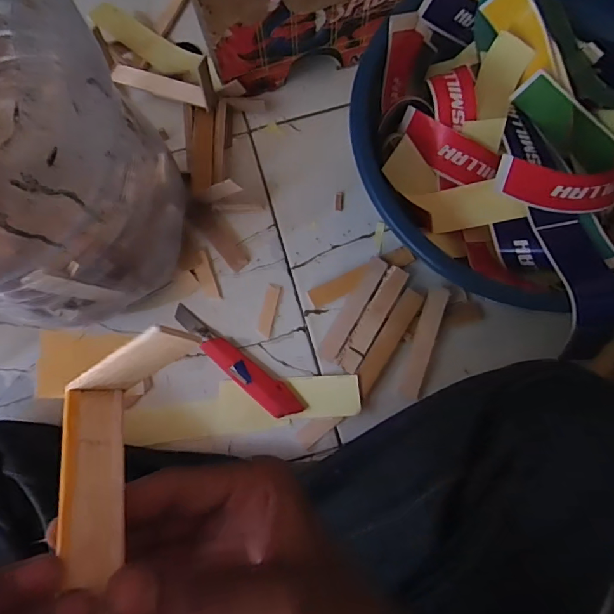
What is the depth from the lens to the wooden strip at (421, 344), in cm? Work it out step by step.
Edge pixels: (440, 287), (406, 399)
Actual size across the view ≈ 13.2 cm
Size in pixels = √((440 - 406)² + (399 - 287)²) = 117 px
Focal length ≈ 460 px
Distance = focal length · actual size / size in pixels = 460 · 13.2 / 117 = 51.9 cm
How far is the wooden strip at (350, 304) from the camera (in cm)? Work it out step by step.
Edge pixels: (380, 258), (324, 360)
Actual size across the view ≈ 13.3 cm
Size in pixels = √((380 - 324)² + (360 - 258)²) = 116 px
Distance = focal length · actual size / size in pixels = 460 · 13.3 / 116 = 52.7 cm
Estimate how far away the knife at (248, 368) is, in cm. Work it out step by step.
Edge pixels: (177, 305), (297, 413)
Actual size across the view ≈ 18.4 cm
Size in pixels = √((297 - 177)² + (413 - 305)²) = 161 px
Distance = focal length · actual size / size in pixels = 460 · 18.4 / 161 = 52.6 cm
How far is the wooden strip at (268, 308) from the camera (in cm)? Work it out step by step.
Edge pixels: (276, 284), (262, 336)
Actual size across the view ≈ 6.3 cm
Size in pixels = √((276 - 262)² + (336 - 284)²) = 54 px
Distance = focal length · actual size / size in pixels = 460 · 6.3 / 54 = 53.7 cm
